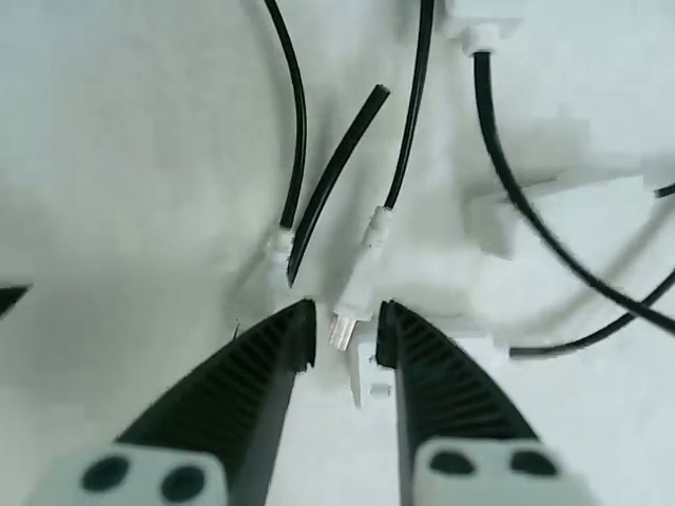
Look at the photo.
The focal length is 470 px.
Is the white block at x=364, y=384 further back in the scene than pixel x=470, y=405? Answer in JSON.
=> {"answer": true}
